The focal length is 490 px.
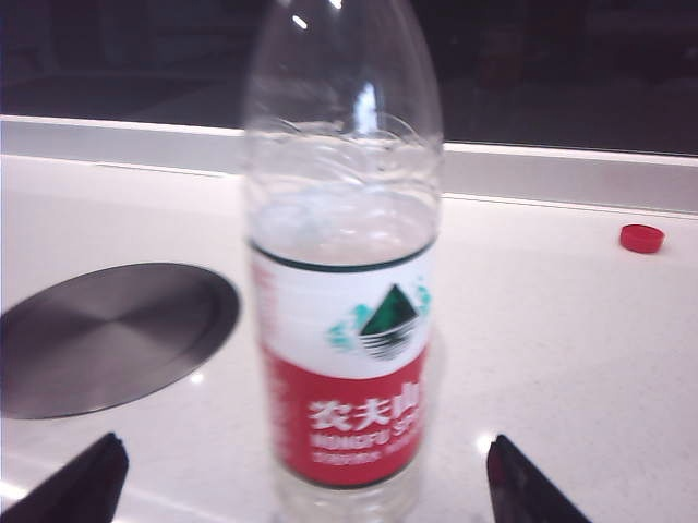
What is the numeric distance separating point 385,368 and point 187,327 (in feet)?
0.712

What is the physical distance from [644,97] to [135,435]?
20.56 inches

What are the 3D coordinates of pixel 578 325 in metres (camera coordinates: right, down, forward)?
(0.151, 0.044, 0.336)

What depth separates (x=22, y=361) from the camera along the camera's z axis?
1.012 feet

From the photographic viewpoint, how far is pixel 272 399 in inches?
7.06

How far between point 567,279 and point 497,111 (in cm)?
22.5

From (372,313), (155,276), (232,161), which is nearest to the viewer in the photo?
(372,313)

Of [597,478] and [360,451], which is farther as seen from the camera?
[597,478]

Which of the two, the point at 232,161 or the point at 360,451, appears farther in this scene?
the point at 232,161

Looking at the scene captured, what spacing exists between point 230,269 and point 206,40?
333mm

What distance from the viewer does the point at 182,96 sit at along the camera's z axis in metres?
0.636

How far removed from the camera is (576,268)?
1.336ft

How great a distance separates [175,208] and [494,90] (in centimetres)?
36.3

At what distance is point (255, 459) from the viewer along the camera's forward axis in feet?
0.787

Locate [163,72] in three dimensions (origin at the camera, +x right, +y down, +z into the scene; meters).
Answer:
(-0.243, -0.237, 0.631)

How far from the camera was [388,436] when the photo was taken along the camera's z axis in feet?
0.576

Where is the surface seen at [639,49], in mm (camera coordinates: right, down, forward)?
(270, -200, 472)

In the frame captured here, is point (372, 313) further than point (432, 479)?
No

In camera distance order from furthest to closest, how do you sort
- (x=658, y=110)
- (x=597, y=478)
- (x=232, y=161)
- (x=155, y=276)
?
(x=232, y=161), (x=658, y=110), (x=155, y=276), (x=597, y=478)

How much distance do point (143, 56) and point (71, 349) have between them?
45.0 cm

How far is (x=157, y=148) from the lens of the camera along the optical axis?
64.7 cm

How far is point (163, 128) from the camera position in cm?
64.7

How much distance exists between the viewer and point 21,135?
70.8 cm
